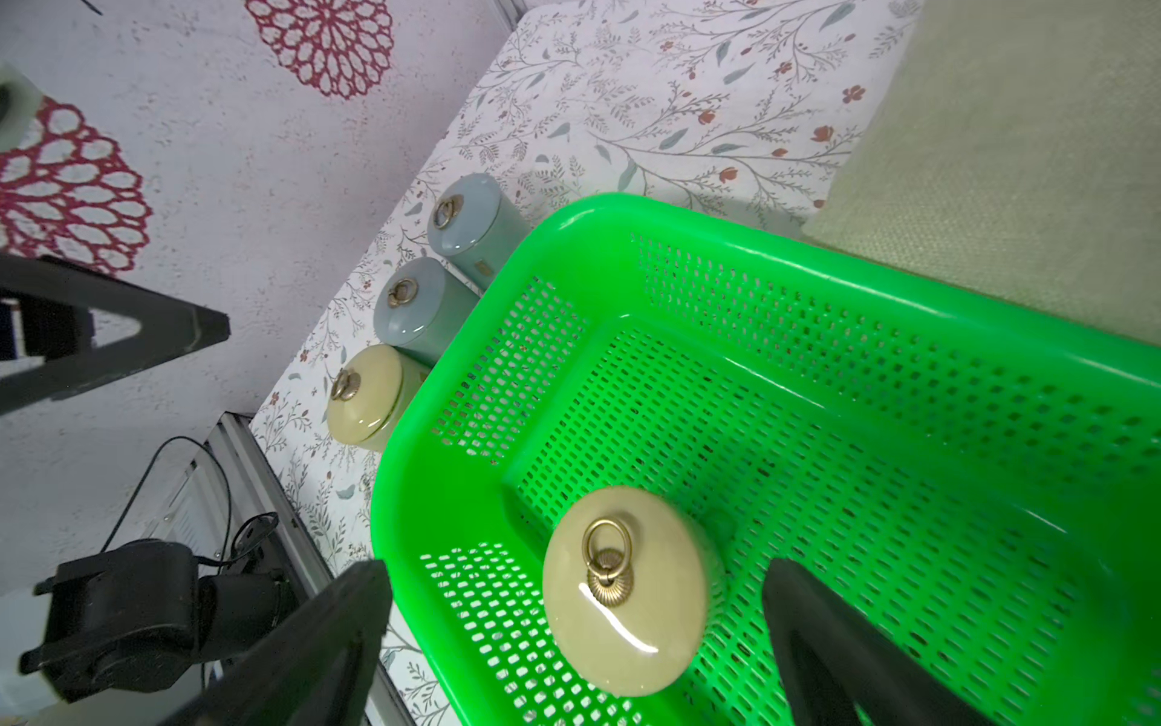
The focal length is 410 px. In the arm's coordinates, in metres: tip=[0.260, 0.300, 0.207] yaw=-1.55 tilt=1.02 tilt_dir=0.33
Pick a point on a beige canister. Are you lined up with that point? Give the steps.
Beige canister: at (635, 578)
Where the gripper would land if lowered straight down: (682, 587)
Error right in the picture ≈ -0.019 m
Error up in the picture ≈ 0.003 m
Picture right, in the arm's axes = (cos(yaw), sin(yaw)) = (cos(-1.55), sin(-1.55)) = (0.021, -1.000)
Picture up, in the arm's axes = (-sin(yaw), cos(yaw)) = (1.000, 0.021)
Move = error right × picture right + error up × picture up = -0.019 × (0.021, -1.000) + 0.003 × (1.000, 0.021) = (0.003, 0.019) m
Goal = tip + move = (0.260, 0.300) + (0.003, 0.019) = (0.263, 0.319) m
Distance to move = √(0.003² + 0.019²) = 0.019 m
Lined up (within 0.02 m)? 0.019 < 0.02, so yes
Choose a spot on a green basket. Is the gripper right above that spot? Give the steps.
Green basket: at (884, 427)
Where the gripper would land if lowered straight down: (682, 587)
Error right in the picture ≈ 0.108 m
Error up in the picture ≈ 0.079 m
Picture right, in the arm's axes = (cos(yaw), sin(yaw)) = (cos(-1.55), sin(-1.55)) = (0.021, -1.000)
Picture up, in the arm's axes = (-sin(yaw), cos(yaw)) = (1.000, 0.021)
Move = error right × picture right + error up × picture up = 0.108 × (0.021, -1.000) + 0.079 × (1.000, 0.021) = (0.081, -0.106) m
Goal = tip + move = (0.260, 0.300) + (0.081, -0.106) = (0.341, 0.194) m
Distance to move = √(0.081² + (-0.106)²) = 0.133 m
Lined up (within 0.02 m)? 0.133 ≥ 0.02, so no
